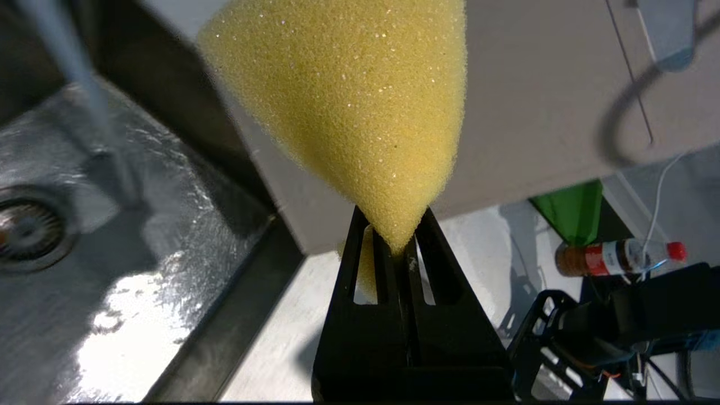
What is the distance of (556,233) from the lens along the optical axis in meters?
0.730

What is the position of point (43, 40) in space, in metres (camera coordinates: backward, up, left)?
(-0.447, 0.205, 0.392)

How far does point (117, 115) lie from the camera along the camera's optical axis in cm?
56.3

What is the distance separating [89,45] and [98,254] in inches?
11.50

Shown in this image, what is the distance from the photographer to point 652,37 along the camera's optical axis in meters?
0.210

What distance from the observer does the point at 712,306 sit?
0.386m

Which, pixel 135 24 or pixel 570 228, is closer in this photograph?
pixel 135 24

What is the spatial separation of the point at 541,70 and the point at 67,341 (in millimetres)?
616

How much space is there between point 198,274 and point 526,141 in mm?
522

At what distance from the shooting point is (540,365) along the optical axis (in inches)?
21.11

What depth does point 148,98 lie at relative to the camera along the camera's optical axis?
21.63 inches

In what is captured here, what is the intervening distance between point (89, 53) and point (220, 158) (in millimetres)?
227

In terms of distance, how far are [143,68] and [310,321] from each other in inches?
16.25

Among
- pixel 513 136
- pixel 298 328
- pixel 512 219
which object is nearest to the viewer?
pixel 513 136

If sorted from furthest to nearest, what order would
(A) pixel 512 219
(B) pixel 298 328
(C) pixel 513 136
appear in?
(A) pixel 512 219
(B) pixel 298 328
(C) pixel 513 136

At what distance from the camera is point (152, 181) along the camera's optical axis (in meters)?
0.574

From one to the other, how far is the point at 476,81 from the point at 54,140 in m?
0.582

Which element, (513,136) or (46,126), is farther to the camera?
(46,126)

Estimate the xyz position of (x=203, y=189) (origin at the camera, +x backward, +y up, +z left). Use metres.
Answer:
(-0.615, 0.029, 0.264)

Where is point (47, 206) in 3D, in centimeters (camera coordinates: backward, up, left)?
(-49.5, 0.0, 42.9)

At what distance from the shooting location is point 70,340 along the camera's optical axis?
0.476 meters

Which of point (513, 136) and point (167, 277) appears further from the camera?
point (167, 277)

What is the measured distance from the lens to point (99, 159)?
21.30 inches
